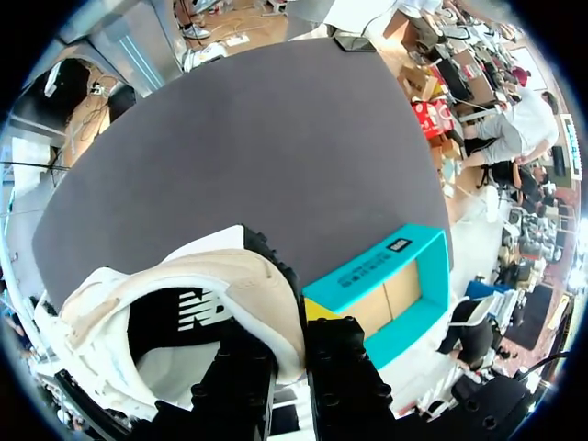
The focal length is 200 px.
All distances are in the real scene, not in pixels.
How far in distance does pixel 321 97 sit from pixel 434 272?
1.926 feet

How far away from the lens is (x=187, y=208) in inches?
15.22

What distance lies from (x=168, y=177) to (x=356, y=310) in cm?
59.9

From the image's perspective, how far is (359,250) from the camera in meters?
0.483

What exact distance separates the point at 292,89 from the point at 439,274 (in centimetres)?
64.8

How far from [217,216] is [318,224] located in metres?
0.230

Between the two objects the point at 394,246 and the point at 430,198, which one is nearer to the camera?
the point at 394,246

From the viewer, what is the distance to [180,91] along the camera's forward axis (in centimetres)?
34.3

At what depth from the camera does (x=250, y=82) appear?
1.246 feet

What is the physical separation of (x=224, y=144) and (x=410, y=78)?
1.660 metres

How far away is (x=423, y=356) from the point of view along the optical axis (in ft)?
3.010

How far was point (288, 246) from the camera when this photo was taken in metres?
0.443

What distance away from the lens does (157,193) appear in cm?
36.6

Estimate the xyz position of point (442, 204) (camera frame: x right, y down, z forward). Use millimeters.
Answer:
(539, -74, 544)

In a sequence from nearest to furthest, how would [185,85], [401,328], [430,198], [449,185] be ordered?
[185,85] < [401,328] < [430,198] < [449,185]

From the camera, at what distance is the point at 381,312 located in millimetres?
519

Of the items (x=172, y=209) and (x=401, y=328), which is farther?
(x=401, y=328)

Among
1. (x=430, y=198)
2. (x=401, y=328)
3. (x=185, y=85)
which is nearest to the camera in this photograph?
(x=185, y=85)

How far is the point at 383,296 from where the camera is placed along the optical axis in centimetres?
51.2

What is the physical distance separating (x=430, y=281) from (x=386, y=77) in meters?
0.686

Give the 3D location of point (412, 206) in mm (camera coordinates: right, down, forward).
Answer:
(363, -57, 509)

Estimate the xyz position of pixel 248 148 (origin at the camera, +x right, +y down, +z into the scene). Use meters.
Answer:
(-0.097, -0.170, 0.401)
